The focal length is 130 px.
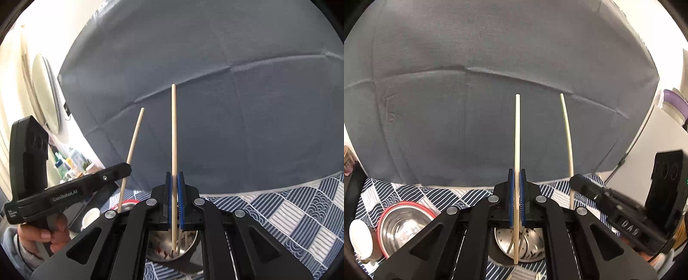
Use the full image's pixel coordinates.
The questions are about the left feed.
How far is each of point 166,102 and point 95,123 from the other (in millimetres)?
290

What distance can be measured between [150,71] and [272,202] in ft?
1.366

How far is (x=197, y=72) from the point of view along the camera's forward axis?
197 mm

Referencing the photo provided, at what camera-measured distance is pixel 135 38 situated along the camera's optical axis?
0.641ft

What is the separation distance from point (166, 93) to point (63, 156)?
1000mm

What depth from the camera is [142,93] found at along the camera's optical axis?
262 mm

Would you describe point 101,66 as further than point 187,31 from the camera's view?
Yes

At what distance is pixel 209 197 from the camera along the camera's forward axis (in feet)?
1.187

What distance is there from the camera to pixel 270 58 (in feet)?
0.426

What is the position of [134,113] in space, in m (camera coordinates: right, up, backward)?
(-0.087, 0.071, -0.300)

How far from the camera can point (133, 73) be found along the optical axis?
9.54 inches

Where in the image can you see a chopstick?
(173, 151)

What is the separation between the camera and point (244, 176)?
0.279 meters

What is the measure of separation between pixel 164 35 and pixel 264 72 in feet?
0.585

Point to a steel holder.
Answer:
(189,248)

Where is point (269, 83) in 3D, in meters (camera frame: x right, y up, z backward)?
(0.157, 0.096, -0.154)

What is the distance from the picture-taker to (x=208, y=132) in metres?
0.253

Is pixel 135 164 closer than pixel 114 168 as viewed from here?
No

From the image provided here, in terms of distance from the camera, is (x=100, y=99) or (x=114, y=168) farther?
(x=100, y=99)
